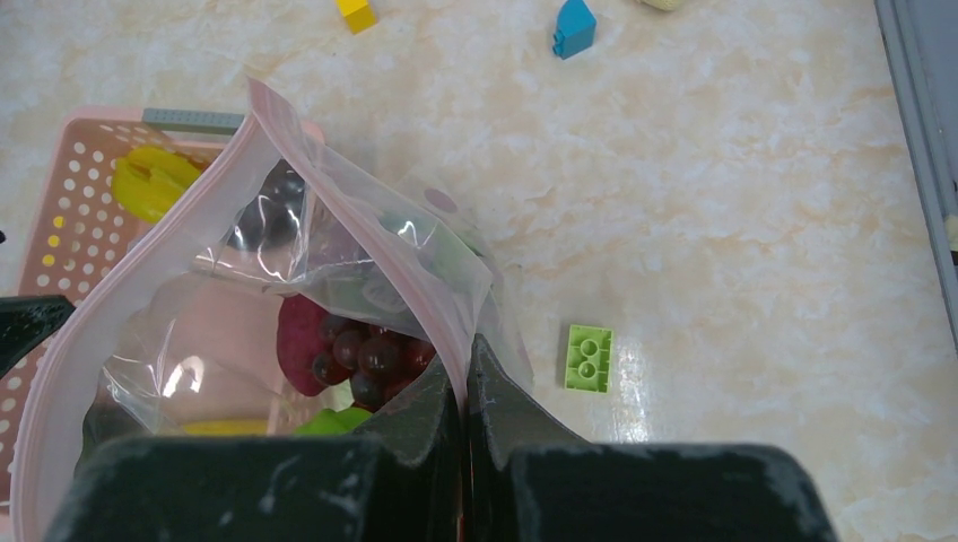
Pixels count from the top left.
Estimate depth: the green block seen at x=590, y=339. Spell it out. Fourteen inches
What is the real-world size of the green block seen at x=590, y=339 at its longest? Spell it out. Two inches
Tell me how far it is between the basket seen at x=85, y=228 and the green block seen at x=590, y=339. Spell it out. Sixteen inches
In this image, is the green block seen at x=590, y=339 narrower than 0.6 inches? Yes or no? No
